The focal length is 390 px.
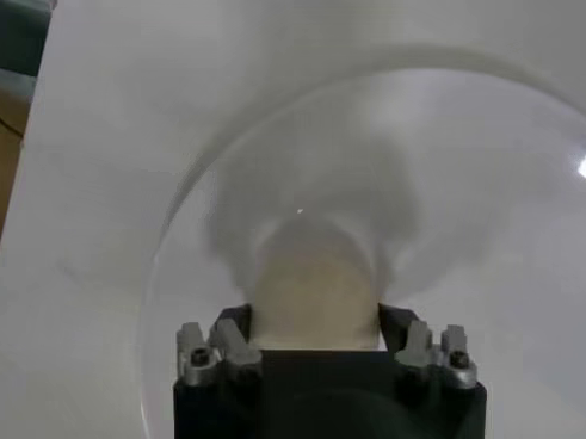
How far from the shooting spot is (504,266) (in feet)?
0.760

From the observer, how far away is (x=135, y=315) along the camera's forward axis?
0.805 ft

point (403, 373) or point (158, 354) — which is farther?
point (158, 354)

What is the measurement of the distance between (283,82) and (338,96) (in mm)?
43

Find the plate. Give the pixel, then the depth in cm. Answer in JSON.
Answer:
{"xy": [485, 179], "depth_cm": 22.4}

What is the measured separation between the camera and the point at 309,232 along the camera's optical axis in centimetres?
23.2

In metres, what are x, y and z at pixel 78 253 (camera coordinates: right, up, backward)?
(-0.134, -0.021, -0.245)

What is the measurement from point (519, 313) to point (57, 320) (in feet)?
0.941

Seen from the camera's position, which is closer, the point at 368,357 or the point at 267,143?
the point at 368,357

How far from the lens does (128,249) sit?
244 millimetres

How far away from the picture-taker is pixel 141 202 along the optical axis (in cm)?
24.2

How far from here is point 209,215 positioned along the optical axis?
0.219 metres

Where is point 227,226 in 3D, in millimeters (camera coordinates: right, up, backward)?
(-37, -4, -223)

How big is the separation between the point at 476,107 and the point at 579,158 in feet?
0.211

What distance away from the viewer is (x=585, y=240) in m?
0.224

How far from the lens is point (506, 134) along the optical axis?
0.702 feet

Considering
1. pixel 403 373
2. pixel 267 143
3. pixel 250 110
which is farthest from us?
pixel 250 110

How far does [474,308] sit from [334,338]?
0.297ft
